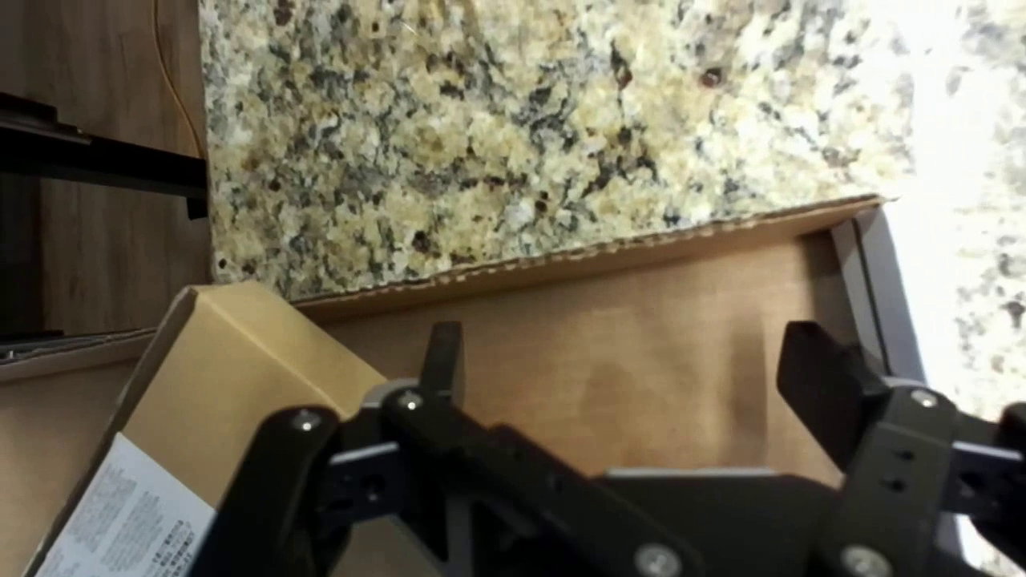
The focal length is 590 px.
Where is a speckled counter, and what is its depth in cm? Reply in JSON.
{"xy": [522, 143], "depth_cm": 20.4}
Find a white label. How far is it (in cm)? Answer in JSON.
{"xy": [128, 519], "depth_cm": 17.6}
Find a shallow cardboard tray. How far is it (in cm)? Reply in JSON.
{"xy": [641, 384], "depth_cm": 19.2}
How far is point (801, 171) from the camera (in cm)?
18.0
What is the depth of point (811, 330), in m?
0.15
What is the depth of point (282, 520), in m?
0.08
